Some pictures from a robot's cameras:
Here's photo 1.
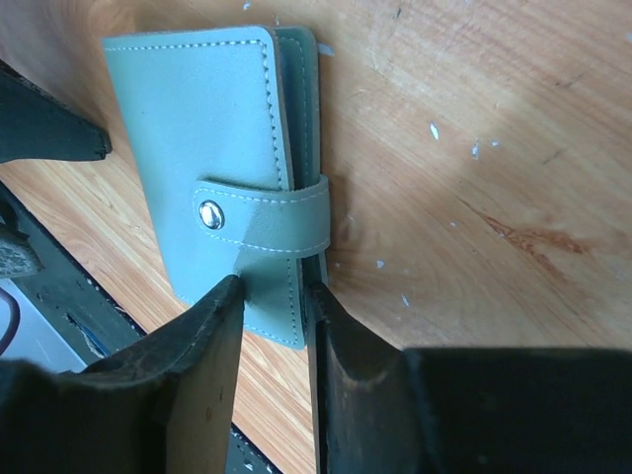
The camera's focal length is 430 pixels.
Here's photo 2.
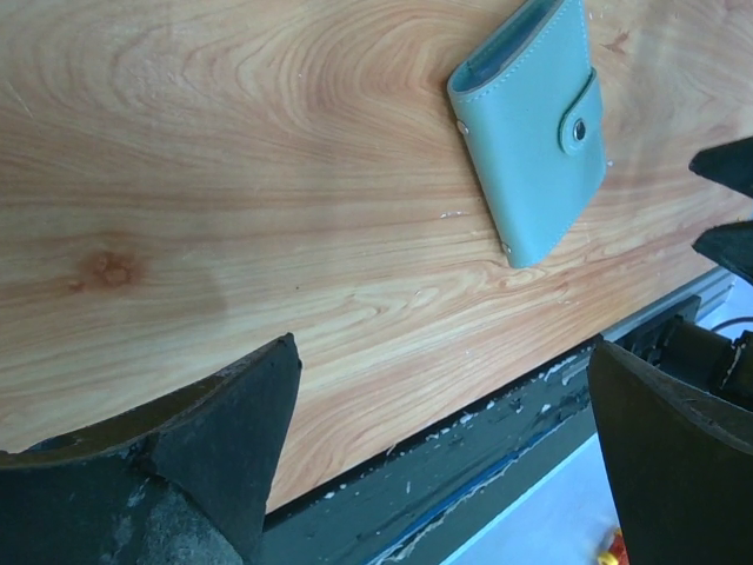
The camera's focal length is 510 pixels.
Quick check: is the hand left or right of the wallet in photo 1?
Right.

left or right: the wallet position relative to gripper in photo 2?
Right.

